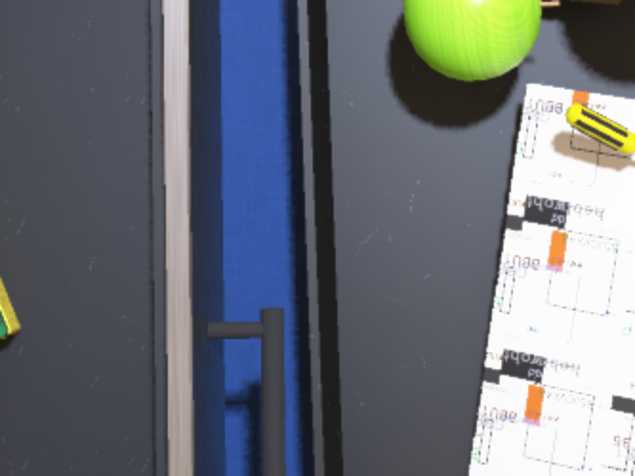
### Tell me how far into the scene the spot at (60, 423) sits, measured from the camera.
roughly 797 millimeters

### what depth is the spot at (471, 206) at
roughly 898 millimeters

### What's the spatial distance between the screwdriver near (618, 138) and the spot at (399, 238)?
roughly 159 millimeters

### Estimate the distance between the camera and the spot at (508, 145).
roughly 895 millimeters

